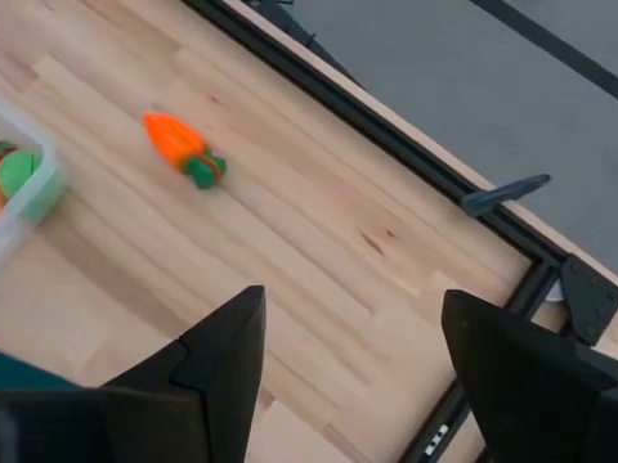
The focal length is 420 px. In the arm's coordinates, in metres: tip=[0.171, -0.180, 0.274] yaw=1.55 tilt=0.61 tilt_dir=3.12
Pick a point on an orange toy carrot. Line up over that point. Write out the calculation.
Orange toy carrot: at (177, 140)
Spot straight below the gripper: (320, 332)
Gap right in the picture ~ -0.132 m
Gap up in the picture ~ 0.168 m
Picture right, in the arm's axes = (cos(yaw), sin(yaw)) = (cos(1.55), sin(1.55)) = (0.021, 1.000)
Picture up, in the arm's axes = (-sin(yaw), cos(yaw)) = (-1.000, 0.021)
Move = gap right * picture right + gap up * picture up = -0.132 * (0.021, 1.000) + 0.168 * (-1.000, 0.021) = (-0.171, -0.128) m
Target = tip + move = (0.171, -0.180) + (-0.171, -0.128) = (0.000, -0.308) m
Length of the move = sqrt((-0.171)**2 + (-0.128)**2) = 0.214 m
Lined up before moving (within 0.02 m)? 0.214 >= 0.02, so no
